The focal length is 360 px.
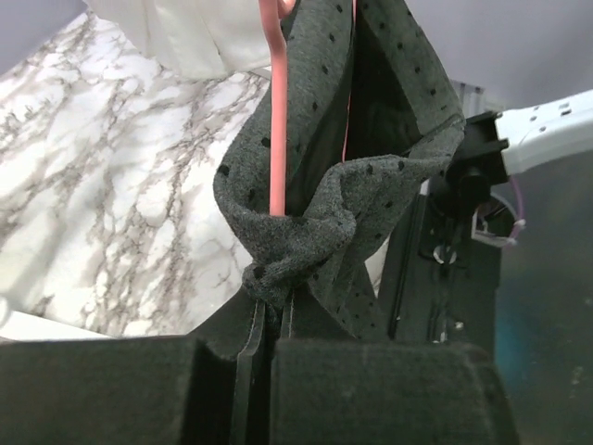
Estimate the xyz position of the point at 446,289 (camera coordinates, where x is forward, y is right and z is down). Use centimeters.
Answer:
(47.6, 19.4, 8.3)

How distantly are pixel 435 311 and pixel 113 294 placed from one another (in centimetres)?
40.2

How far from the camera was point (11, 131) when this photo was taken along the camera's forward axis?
0.564 metres

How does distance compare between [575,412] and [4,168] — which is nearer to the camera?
[575,412]

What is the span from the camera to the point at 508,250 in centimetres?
51.5

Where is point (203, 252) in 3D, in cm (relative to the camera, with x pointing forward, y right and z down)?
(47.9, -12.6, 3.4)

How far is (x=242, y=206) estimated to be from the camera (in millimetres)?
105

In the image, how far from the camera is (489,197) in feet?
1.472

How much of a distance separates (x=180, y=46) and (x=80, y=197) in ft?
1.022

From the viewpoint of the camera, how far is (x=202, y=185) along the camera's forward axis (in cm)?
53.6

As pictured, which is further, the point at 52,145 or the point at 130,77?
the point at 130,77

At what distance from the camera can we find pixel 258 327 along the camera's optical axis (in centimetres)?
8.3

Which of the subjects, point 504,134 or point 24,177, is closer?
point 504,134

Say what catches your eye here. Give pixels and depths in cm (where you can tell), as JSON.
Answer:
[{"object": "skirt", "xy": [371, 184], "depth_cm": 12.8}, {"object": "hanger", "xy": [275, 111]}]

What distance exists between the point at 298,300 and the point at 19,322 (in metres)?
0.432

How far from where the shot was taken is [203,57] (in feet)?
1.015

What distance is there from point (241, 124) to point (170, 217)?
20.8 cm

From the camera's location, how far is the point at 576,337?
453 mm
